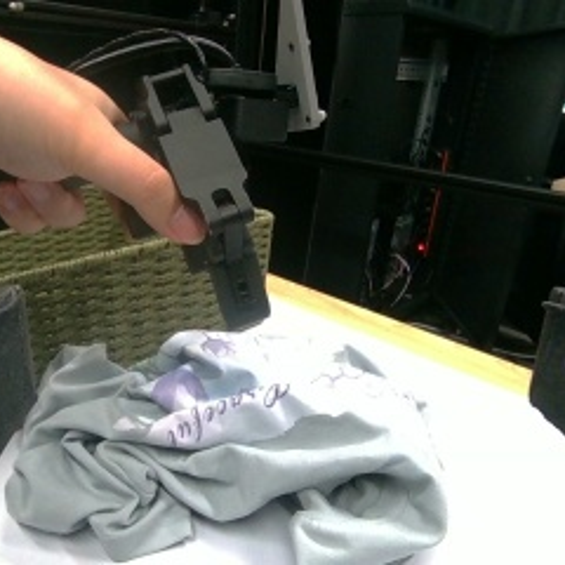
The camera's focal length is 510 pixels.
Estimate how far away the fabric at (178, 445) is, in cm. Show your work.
Physical span ≈ 22.9 cm
Endpoints: (23, 442), (435, 452)
Span in pixels = √((435 − 23)² + (452 − 442)²) = 412 px
Distance from the camera = focal length × physical span / span in pixels = 510 × 22.9 / 412 = 28.3 cm
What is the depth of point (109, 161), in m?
0.217
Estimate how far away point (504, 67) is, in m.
1.594
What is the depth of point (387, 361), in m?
0.488
